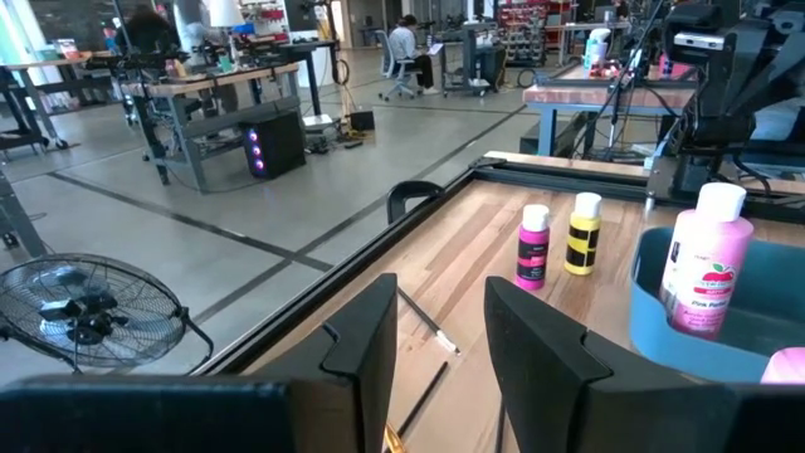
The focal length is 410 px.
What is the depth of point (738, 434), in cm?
3.6
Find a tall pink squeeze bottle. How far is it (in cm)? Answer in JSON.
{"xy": [711, 230], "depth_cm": 30.6}
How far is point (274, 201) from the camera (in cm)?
305.0
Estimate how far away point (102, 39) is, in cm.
489.4
